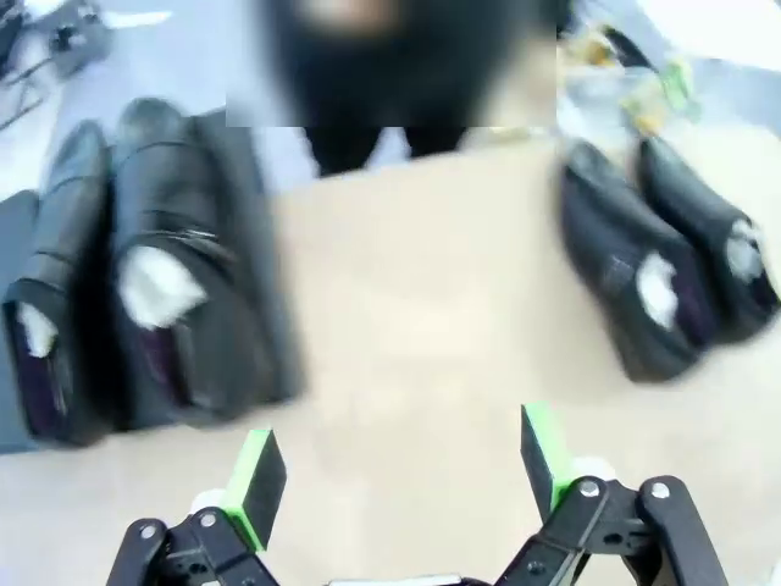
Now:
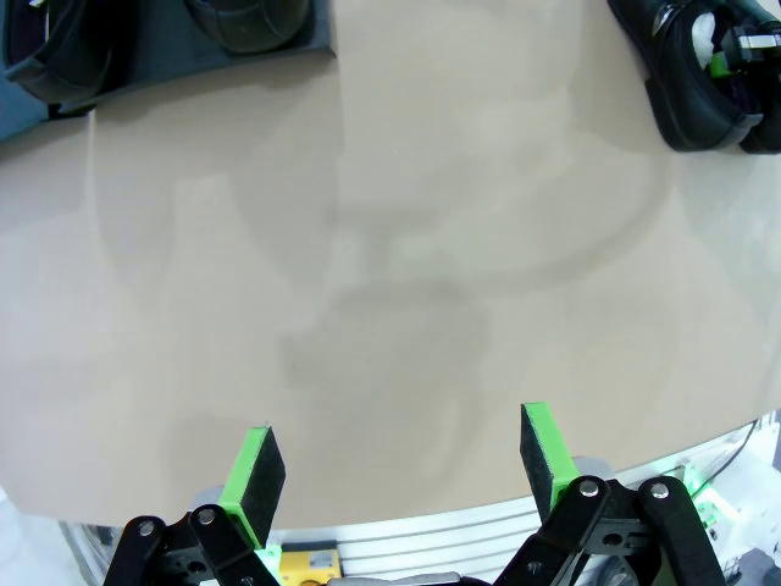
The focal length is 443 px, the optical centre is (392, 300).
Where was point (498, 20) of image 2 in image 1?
[455, 310]
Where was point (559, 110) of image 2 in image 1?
[523, 390]
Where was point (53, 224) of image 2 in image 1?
[89, 511]
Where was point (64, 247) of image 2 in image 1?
[102, 532]
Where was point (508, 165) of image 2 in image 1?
[479, 456]
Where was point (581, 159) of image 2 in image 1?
hidden
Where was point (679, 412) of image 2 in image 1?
out of view
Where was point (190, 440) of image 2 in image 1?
out of view
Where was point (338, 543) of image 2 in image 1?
out of view
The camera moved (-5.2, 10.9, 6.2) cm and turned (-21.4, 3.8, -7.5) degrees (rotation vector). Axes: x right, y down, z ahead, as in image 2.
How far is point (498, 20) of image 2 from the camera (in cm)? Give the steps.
Match in image 1: (455, 310)
Lens distortion: too large to triangulate
Estimated depth ≈ 32.2 cm
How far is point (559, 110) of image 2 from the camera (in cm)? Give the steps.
Match in image 1: (523, 390)
Lens distortion: too large to triangulate
Estimated depth ≈ 33.5 cm
